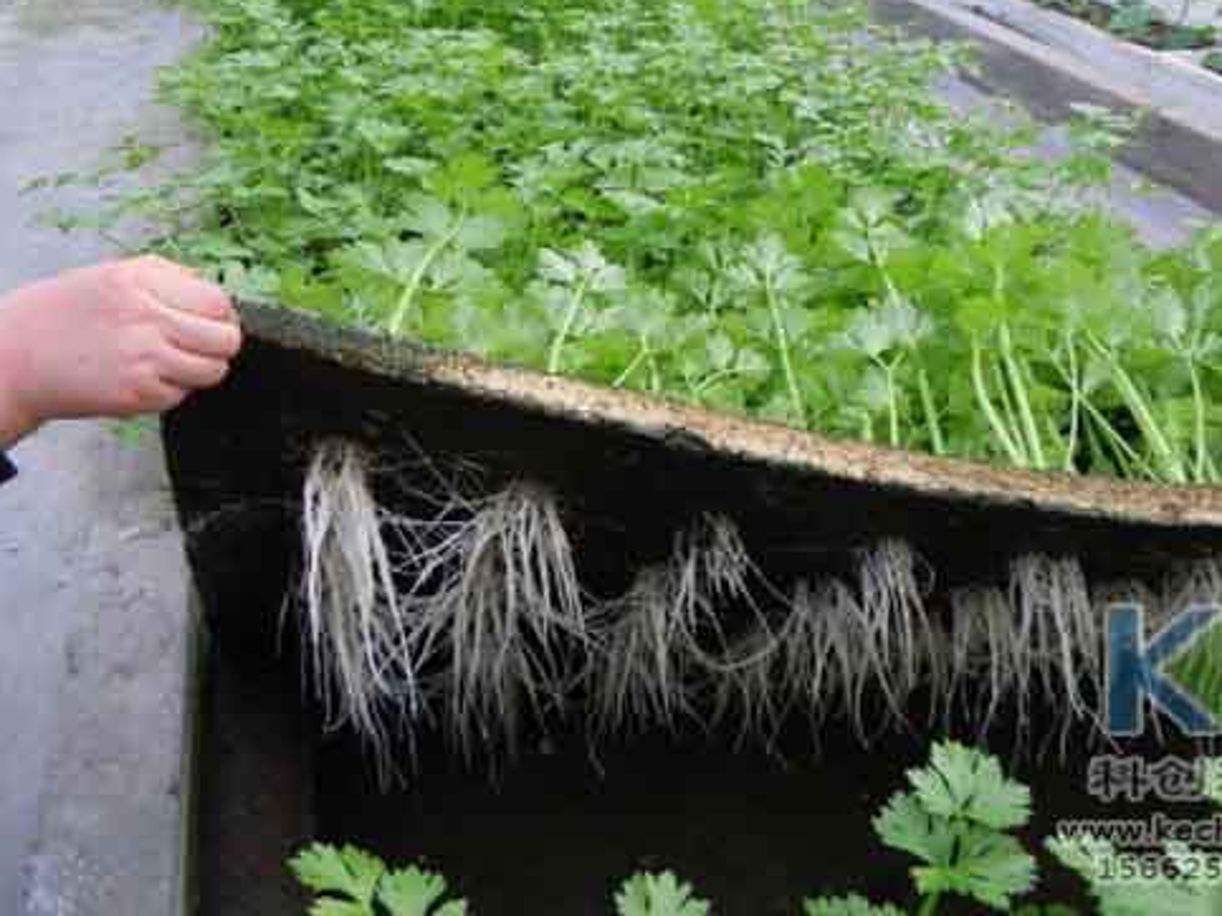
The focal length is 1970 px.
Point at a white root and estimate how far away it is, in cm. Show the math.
Location: (352, 600)
Edges: (330, 444), (383, 762)
Size in pixels = sqrt((383 - 330)^2 + (762 - 444)^2) = 322 px
Actual size ≈ 23.2 cm
Depth = focal length * actual size / size in pixels = 1970 * 23.2 / 322 = 141.9 cm
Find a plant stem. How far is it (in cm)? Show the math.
Location: (785, 355)
Edges: (767, 282), (803, 426)
Size in pixels = sqrt((803 - 767)^2 + (426 - 282)^2) = 148 px
Actual size ≈ 11.4 cm
Depth = focal length * actual size / size in pixels = 1970 * 11.4 / 148 = 151.7 cm
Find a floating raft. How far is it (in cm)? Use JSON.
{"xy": [704, 469], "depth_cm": 130.4}
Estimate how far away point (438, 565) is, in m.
1.419
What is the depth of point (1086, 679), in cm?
149.4
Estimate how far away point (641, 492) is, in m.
1.338
